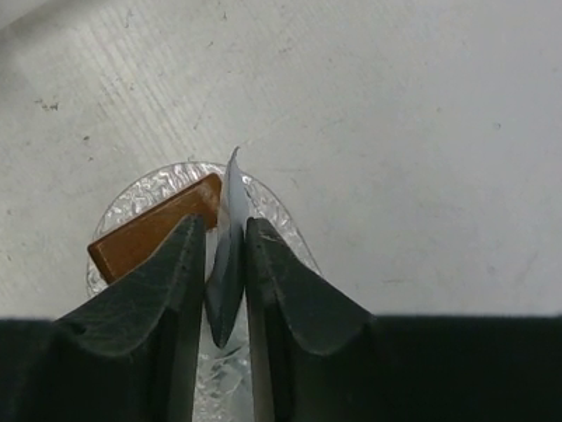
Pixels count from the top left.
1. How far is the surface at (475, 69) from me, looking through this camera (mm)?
Approximately 335 millimetres
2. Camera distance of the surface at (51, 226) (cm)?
Approximately 28.1 centimetres
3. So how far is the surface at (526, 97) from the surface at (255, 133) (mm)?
Approximately 170 millimetres
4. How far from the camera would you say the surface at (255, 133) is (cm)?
Approximately 30.5 centimetres
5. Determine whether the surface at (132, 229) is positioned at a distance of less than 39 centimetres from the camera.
Yes
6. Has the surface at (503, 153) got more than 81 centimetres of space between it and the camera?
No
